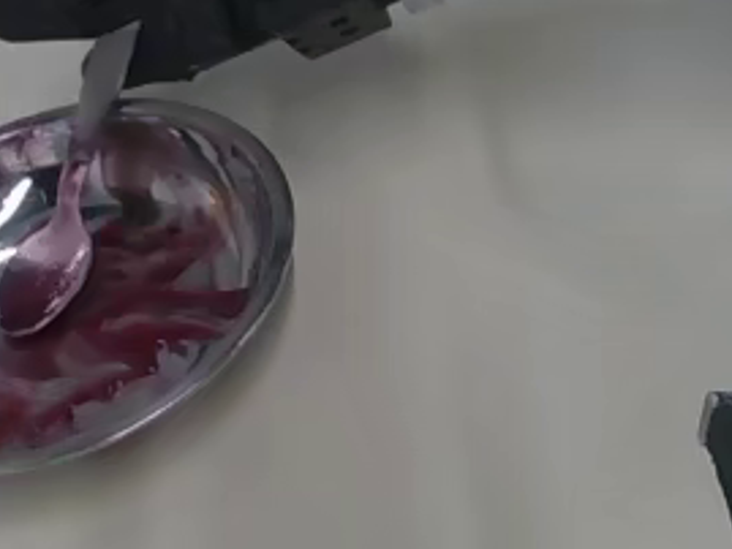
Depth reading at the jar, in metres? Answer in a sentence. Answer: I don't see a jar.
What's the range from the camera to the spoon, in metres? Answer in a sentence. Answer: It's about 0.314 m away.
